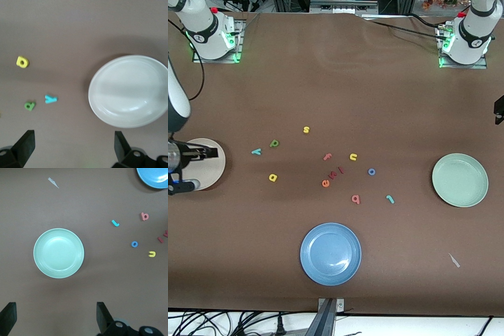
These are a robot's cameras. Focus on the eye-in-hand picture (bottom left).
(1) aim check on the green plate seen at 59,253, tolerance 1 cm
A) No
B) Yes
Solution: A) No
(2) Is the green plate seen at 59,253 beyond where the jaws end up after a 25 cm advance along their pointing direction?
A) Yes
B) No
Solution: A) Yes
